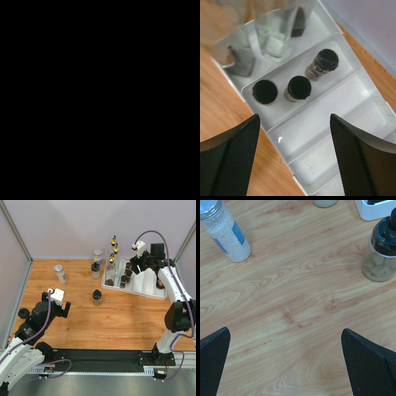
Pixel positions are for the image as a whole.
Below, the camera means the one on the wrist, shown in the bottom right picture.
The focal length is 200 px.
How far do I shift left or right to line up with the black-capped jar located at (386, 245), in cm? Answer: right: 14.4
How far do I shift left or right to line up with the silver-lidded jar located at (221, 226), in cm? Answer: left: 12.2
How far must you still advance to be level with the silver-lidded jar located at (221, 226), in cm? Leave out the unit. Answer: 26.5
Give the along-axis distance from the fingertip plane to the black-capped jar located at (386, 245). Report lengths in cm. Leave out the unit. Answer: 16.9
